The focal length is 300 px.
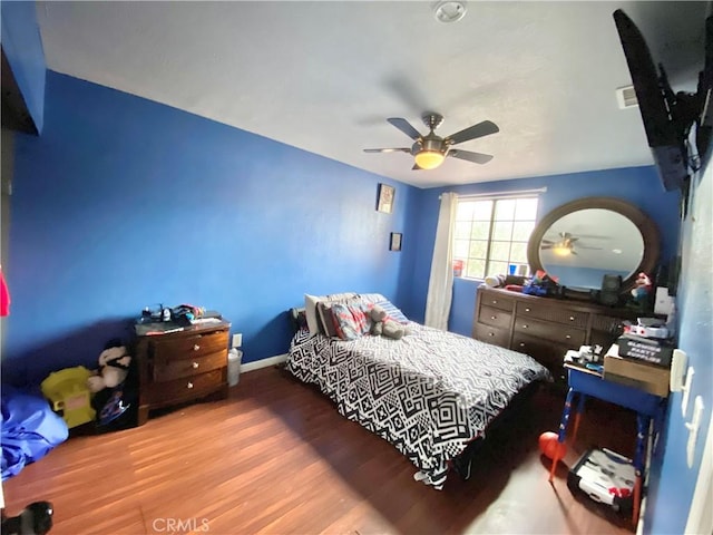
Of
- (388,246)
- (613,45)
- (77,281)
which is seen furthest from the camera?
(388,246)

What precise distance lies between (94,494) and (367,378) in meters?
1.65

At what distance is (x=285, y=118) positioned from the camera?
8.03 feet

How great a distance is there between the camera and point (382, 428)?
216 centimetres

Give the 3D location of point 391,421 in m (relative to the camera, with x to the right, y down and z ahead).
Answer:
(0.24, 1.07, 2.12)

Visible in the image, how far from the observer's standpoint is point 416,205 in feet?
15.2

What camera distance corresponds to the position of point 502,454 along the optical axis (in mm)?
2096

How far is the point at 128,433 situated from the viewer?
202 cm

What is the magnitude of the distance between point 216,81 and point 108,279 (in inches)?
63.6

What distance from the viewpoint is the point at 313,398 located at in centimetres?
264

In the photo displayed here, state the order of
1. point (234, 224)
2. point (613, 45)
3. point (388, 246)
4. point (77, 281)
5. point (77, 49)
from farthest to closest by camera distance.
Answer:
point (388, 246), point (234, 224), point (77, 281), point (77, 49), point (613, 45)

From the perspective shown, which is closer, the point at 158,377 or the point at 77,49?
the point at 77,49

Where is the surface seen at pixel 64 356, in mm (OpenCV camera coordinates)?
(-2052, 621, 2131)

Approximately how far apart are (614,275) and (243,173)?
3.67m

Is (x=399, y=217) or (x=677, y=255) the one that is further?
(x=399, y=217)

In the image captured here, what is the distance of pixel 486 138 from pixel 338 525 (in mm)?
2810

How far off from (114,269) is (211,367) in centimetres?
103

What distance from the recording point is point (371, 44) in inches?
58.2

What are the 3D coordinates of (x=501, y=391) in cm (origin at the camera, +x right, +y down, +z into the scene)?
(100, 85, 209)

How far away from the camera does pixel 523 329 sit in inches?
126

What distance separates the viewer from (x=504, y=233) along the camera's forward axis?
3.89 m

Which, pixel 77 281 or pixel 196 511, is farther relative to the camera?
pixel 77 281

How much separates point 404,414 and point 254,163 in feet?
8.24
